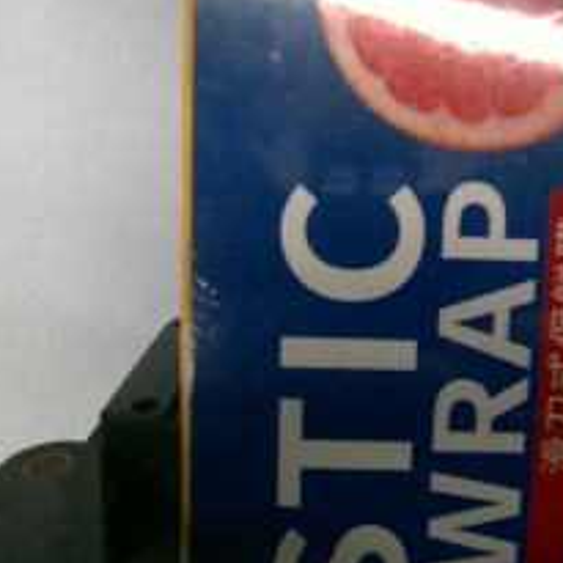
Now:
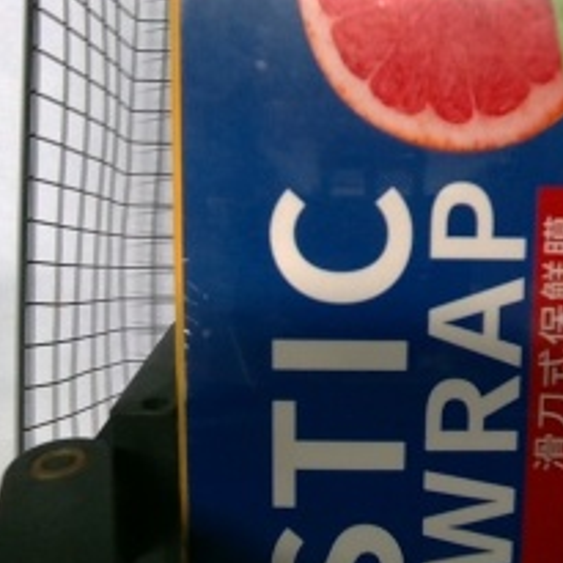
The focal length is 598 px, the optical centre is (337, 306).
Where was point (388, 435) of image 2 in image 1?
moved
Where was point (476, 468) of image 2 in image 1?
moved
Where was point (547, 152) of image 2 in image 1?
moved
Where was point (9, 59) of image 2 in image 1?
out of view
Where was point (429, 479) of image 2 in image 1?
moved
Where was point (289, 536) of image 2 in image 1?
moved
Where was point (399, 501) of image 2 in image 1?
moved
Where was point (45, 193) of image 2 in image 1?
out of view
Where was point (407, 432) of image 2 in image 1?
moved
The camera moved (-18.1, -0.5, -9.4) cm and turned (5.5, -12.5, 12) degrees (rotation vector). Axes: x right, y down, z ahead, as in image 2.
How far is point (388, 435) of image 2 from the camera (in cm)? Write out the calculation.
Same point in image 1: it moved, so can't triangulate
Depth by eye ~ 6.2 cm
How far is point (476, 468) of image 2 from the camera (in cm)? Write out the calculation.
Same point in image 1: it moved, so can't triangulate
Depth by eye ~ 6.2 cm
